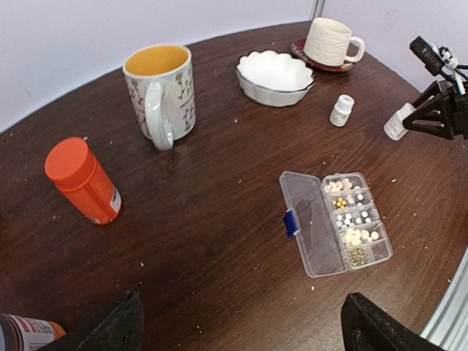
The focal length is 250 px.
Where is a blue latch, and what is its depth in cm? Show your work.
Position in the image: (289, 223)
Opposite edges: (287, 210), (293, 236)
Span in pixels = sqrt((293 - 287)^2 + (236 - 210)^2) = 27 px
Actual span ≈ 2.9 cm
Depth = focal length * actual span / span in pixels = 250 * 2.9 / 27 = 26.9 cm
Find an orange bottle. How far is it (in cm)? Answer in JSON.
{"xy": [74, 168], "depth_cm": 19.3}
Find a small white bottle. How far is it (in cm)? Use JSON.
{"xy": [393, 128], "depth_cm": 32.9}
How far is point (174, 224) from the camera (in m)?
0.28
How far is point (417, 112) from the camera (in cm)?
27.9
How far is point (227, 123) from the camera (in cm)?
37.9
